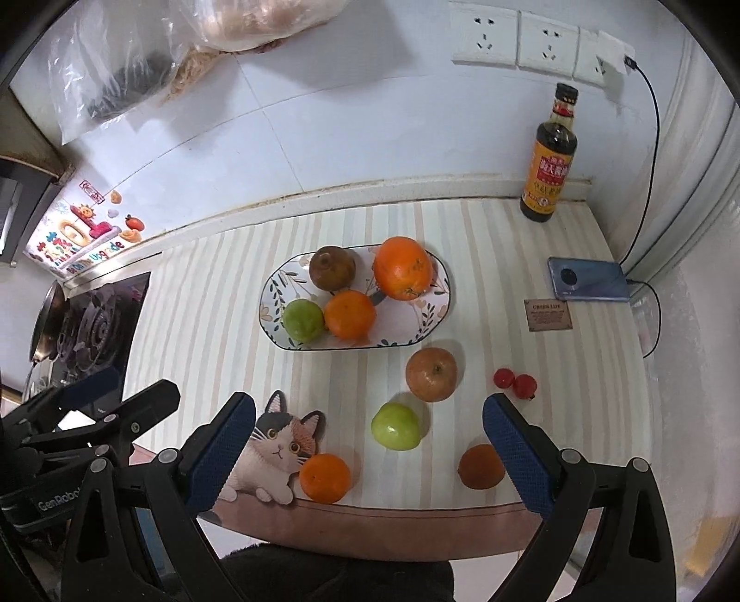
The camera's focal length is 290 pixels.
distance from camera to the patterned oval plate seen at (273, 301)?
425mm
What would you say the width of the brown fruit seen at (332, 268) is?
65mm
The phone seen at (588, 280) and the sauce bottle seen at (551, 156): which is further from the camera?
the phone
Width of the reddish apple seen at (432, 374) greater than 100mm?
no
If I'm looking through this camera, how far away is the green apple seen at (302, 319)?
359mm
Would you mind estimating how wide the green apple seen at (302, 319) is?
53mm
